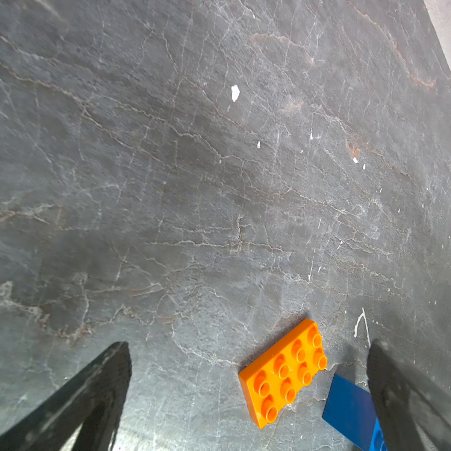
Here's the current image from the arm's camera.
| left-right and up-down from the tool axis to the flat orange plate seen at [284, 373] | right by 2.3 cm; down by 6.8 cm |
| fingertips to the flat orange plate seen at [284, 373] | 8.2 cm |
